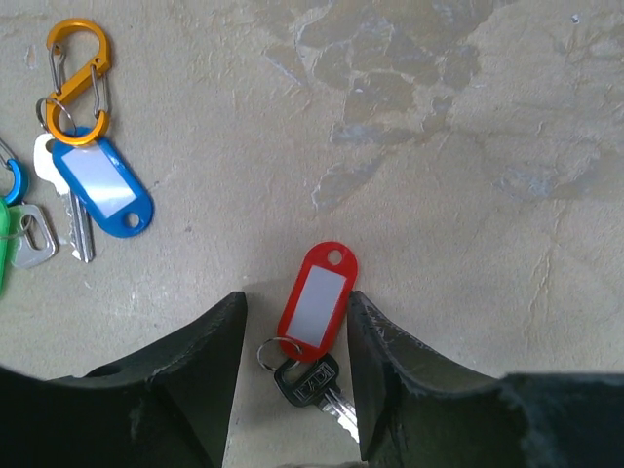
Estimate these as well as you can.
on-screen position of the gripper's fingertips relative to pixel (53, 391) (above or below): above
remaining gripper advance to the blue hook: 0.030 m
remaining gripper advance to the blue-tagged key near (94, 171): 0.038 m
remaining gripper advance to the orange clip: 0.061 m
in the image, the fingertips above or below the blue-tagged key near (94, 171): below
